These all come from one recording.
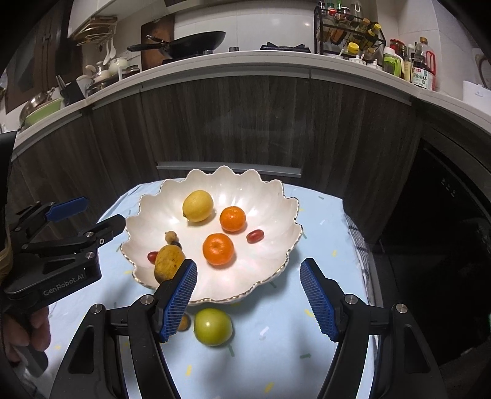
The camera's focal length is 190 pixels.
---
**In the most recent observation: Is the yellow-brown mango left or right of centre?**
Left.

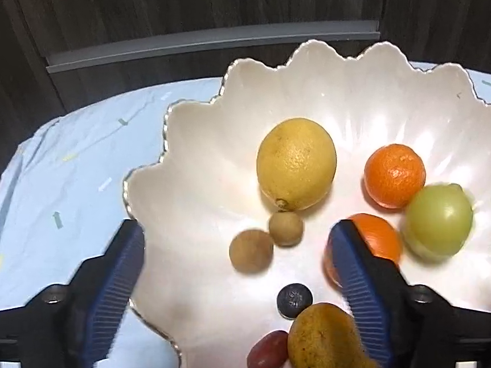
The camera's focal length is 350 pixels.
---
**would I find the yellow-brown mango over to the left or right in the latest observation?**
Right.

